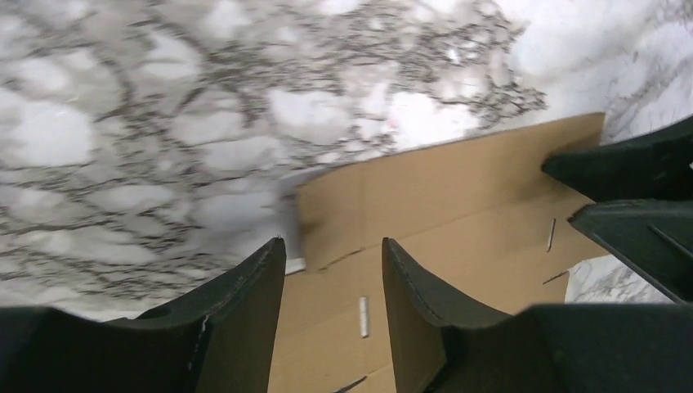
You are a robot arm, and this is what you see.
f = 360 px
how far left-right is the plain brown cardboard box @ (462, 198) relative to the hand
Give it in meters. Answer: 0.077 meters right.
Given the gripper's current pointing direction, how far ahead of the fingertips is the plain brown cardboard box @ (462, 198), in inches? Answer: 2.3 inches.
